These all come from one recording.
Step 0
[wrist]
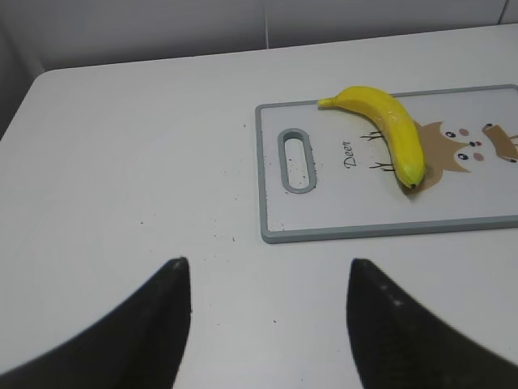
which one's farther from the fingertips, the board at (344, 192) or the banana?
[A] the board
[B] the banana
B
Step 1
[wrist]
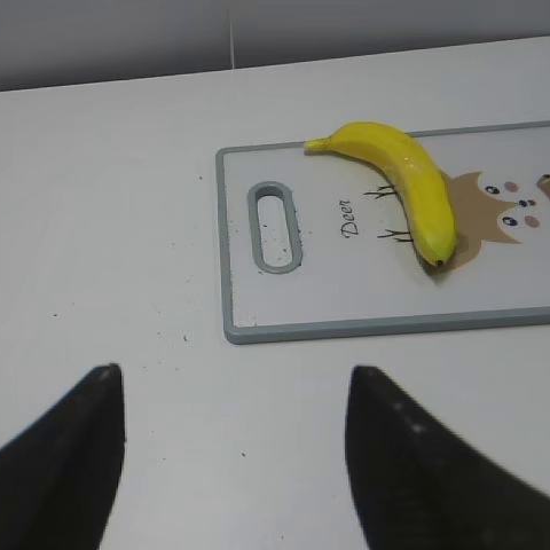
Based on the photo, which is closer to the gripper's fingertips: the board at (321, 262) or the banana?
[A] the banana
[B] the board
B
